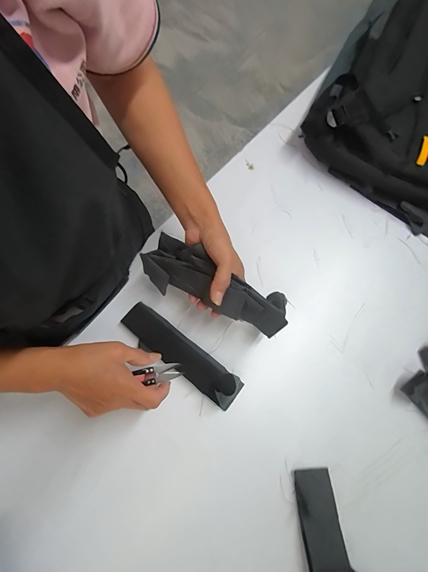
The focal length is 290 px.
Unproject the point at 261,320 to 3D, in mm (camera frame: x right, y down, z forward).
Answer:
(61, 45, 371)

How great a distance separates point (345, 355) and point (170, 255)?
11.77 inches

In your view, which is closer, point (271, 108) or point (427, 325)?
point (427, 325)

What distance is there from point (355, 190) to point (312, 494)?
1.612ft

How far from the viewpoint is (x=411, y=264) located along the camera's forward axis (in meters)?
0.483

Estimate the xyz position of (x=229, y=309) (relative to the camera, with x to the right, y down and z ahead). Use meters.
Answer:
(0.019, 0.029, 0.361)

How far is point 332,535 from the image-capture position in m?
0.335

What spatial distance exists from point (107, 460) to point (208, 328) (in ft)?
0.874

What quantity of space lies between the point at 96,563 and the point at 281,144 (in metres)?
0.741

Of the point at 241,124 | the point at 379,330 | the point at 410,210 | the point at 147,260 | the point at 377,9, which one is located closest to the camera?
the point at 147,260

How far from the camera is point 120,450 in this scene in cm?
46.0

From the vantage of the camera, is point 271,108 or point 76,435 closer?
point 76,435

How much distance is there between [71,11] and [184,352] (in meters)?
0.359

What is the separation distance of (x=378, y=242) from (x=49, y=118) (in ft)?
1.661

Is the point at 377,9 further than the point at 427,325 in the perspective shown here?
Yes

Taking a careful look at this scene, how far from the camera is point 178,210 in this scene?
0.362 m

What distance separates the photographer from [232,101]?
6.324 feet

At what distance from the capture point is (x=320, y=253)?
1.601 ft

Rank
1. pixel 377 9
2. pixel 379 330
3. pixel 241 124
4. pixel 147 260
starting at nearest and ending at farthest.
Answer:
1. pixel 147 260
2. pixel 379 330
3. pixel 377 9
4. pixel 241 124

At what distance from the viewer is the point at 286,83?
2006mm

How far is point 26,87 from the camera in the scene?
144 mm

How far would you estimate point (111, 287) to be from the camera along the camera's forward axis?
416mm

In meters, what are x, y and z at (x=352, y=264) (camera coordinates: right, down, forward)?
(0.231, -0.035, 0.479)
